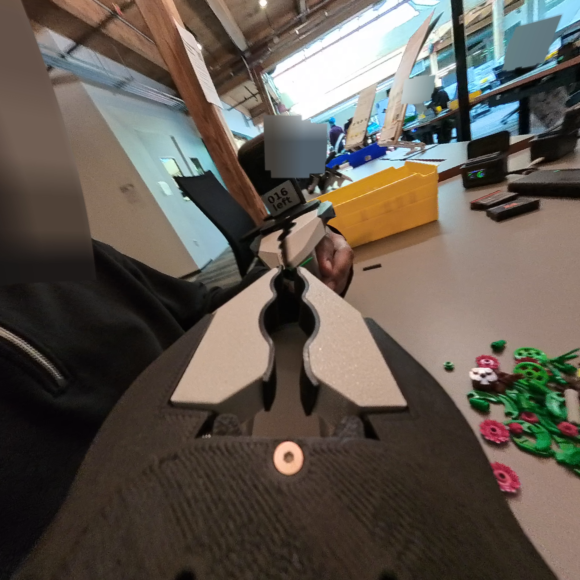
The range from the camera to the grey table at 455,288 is 29.8cm.
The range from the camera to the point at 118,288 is 30.6cm.
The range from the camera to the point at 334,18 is 472.4cm.
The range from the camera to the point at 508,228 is 36.0cm.
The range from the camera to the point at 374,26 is 476.6cm.
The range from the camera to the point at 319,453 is 5.1cm.
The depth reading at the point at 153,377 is 7.1cm.
